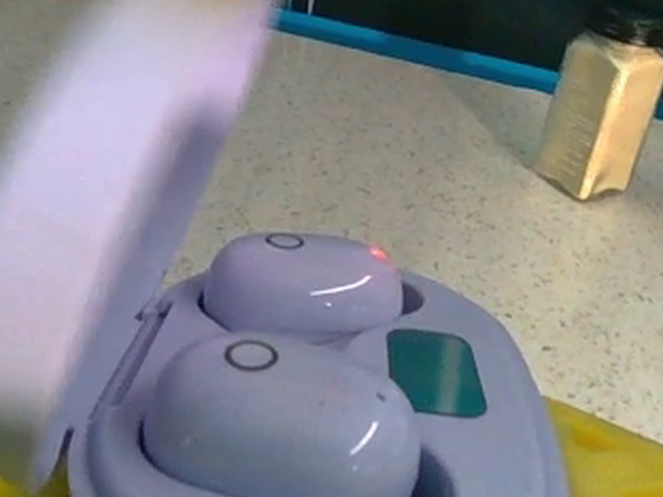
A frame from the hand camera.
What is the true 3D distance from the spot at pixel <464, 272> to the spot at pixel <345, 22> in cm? Looks like 35.6 cm.
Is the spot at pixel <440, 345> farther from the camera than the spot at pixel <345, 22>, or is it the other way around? That would be the spot at pixel <345, 22>.
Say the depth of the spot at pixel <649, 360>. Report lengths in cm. Its depth is about 35.6 cm.
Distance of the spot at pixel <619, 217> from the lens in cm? I'd estimate 45.5 cm.
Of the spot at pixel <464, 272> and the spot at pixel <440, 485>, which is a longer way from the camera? The spot at pixel <464, 272> is more distant.
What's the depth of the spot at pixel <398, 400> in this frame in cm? I'd say 6.4 cm.
